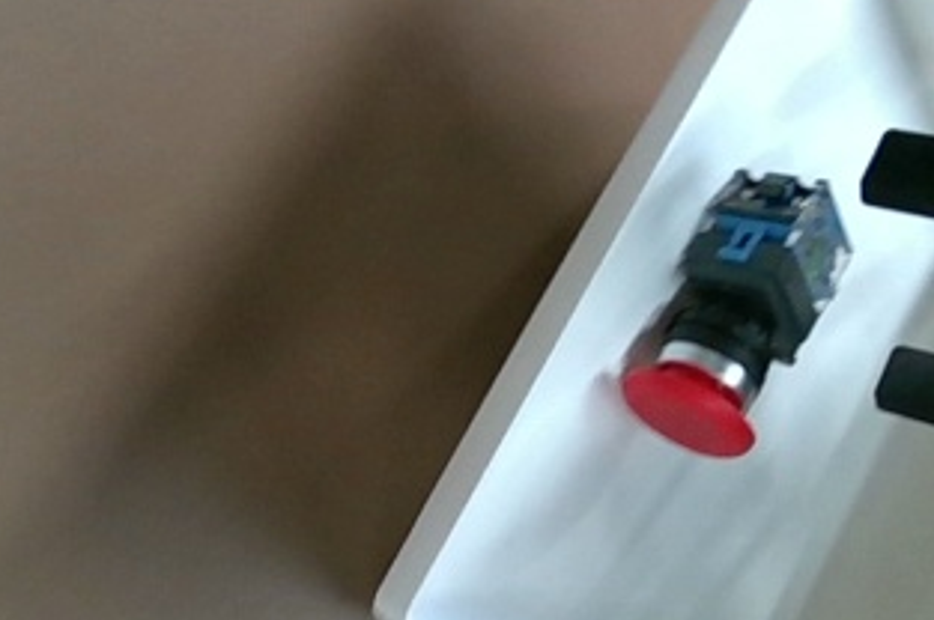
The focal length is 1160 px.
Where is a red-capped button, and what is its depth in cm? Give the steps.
Position in the image: (675, 400)
Edge pixels: (630, 372), (750, 444)
Apparent size = √((750 - 630)² + (444 - 372)²) = 140 px
Physical size ≈ 3.7 cm
Distance from the camera = focal length × physical size / apparent size = 1160 × 3.7 / 140 = 30.7 cm
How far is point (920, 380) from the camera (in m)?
0.39
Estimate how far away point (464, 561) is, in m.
0.29
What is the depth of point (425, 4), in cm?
42.7
